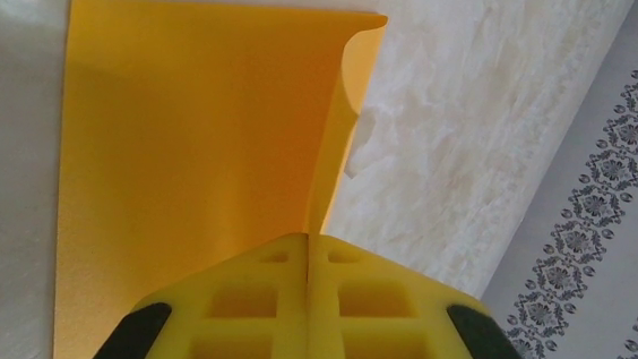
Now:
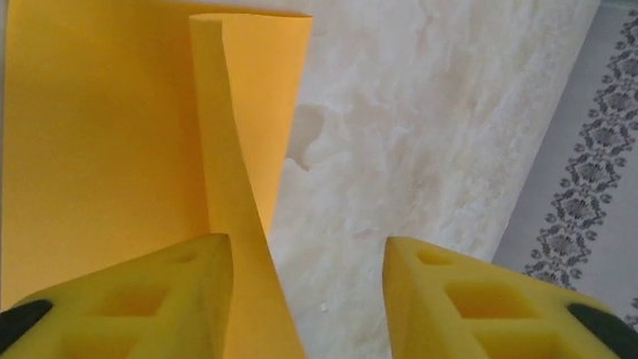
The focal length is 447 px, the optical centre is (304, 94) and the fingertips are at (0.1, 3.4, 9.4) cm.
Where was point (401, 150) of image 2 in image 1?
[442, 150]
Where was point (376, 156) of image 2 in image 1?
[418, 159]
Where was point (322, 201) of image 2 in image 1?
[363, 207]
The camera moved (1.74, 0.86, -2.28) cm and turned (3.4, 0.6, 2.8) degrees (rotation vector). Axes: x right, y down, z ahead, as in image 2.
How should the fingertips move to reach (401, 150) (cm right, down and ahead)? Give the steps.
In image 1: (442, 150)
Lens distortion: small
Corrected for the turn = (442, 150) rotated by (-3.4, -0.6, -2.8) degrees = (441, 170)
Parallax in x = 441 - 401 = 40 px
Pixels from centre = 441 - 304 = 137 px
Depth = (focal length · move right - pixels from centre · move ahead) / parallax = (447 · 1.74 - 137 · (-2.28)) / 40 = (777.78 - (-312.36)) / 40 = 1090.14 / 40 = 27.3 cm
Right of the camera = (x - centre x) · depth / focal length = (401 - 304) · 27.3 / 447 = 5.9 cm
Down from the camera = (y - centre y) · depth / focal length = (150 - 94) · 27.3 / 447 = 3.4 cm
From the fingertips = (right, down, depth) - fingertips = (5.9, 3.4, 27.3) - (0.1, 3.4, 9.4) = (5.8, 0.0, 17.9) cm
Between the fingers? no
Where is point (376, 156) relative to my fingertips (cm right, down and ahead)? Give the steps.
In image 1: (418, 159)
Lens distortion: small
Corrected for the turn = (418, 159) rotated by (-3.4, -0.6, -2.8) degrees = (418, 181)
Parallax in x = 418 - 376 = 42 px
Pixels from centre = 418 - 304 = 114 px
Depth = (focal length · move right - pixels from centre · move ahead) / parallax = (447 · 1.74 - 114 · (-2.28)) / 42 = (777.78 - (-259.92)) / 42 = 1037.7 / 42 = 24.7 cm
Right of the camera = (x - centre x) · depth / focal length = (376 - 304) · 24.7 / 447 = 4.0 cm
Down from the camera = (y - centre y) · depth / focal length = (156 - 94) · 24.7 / 447 = 3.4 cm
From the fingertips = (right, down, depth) - fingertips = (4.0, 3.4, 24.7) - (0.1, 3.4, 9.4) = (3.9, 0.0, 15.3) cm
Between the fingers? no
